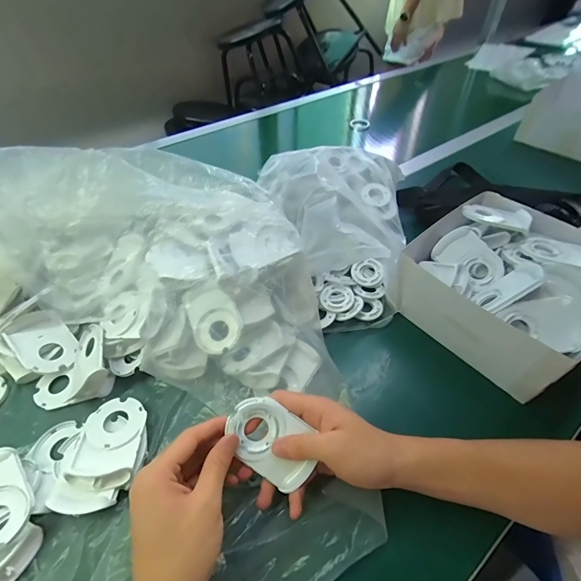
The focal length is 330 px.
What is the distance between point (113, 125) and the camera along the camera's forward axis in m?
2.05

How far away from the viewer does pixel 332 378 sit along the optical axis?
1.240 ft

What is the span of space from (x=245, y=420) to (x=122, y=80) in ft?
7.28

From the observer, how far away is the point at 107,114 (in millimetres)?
1999

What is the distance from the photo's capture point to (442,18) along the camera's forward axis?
1.58 meters

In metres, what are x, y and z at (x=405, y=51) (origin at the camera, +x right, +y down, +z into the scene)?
(0.608, -1.265, 1.740)

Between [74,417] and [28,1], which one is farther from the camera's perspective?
[28,1]

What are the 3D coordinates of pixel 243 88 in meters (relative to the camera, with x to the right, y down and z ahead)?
(-0.230, -1.000, 1.627)

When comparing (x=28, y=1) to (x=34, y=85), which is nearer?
(x=28, y=1)

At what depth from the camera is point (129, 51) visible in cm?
173.0

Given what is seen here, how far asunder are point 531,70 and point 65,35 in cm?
206.3

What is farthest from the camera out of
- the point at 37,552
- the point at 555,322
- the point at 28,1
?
the point at 28,1

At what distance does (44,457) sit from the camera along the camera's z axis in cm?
32.9

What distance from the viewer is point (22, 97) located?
70.65 inches

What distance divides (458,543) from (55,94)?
2517 millimetres

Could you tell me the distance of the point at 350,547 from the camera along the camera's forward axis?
0.28 meters

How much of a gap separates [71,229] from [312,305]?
0.33 metres

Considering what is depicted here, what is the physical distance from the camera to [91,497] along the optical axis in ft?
0.95

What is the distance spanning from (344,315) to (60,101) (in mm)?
2296

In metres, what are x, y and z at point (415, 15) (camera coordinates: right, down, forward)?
(0.607, -1.335, 1.599)

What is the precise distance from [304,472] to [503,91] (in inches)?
49.37

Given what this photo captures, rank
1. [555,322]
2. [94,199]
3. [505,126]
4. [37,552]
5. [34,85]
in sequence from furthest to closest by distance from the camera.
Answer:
1. [34,85]
2. [505,126]
3. [94,199]
4. [555,322]
5. [37,552]

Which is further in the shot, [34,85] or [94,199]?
[34,85]
